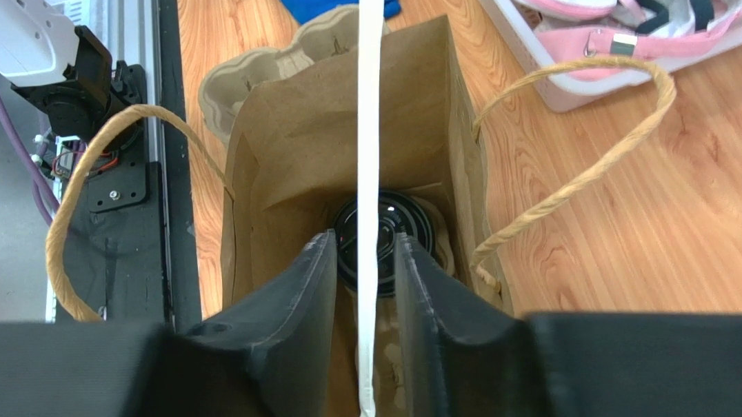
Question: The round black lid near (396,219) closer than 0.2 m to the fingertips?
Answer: no

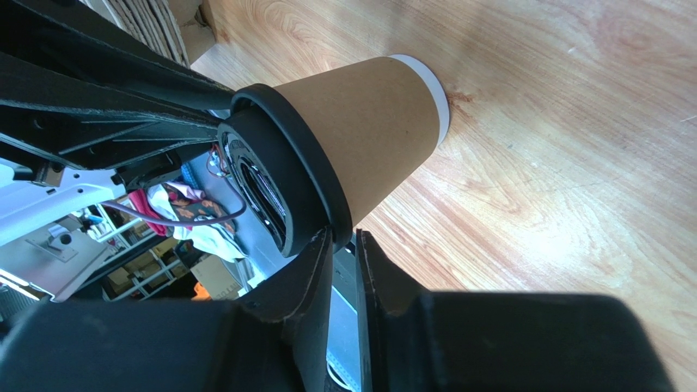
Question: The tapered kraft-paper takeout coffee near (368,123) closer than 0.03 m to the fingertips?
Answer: no

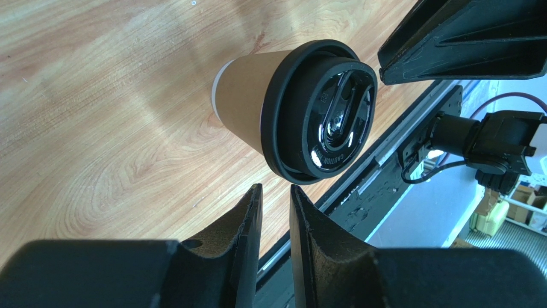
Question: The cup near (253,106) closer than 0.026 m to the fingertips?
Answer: no

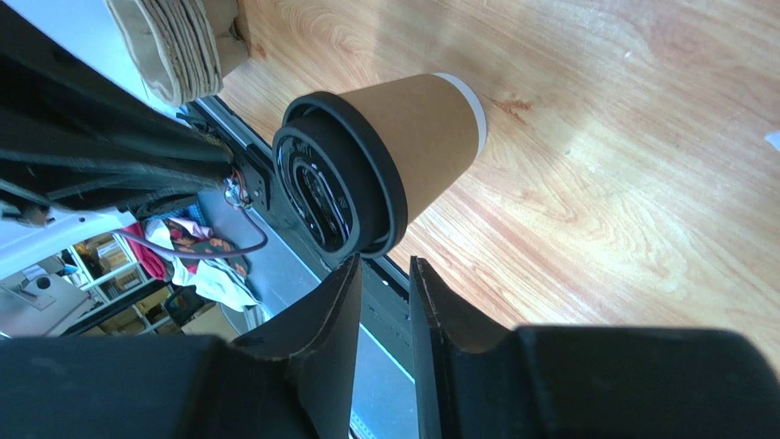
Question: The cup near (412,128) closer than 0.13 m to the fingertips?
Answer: yes

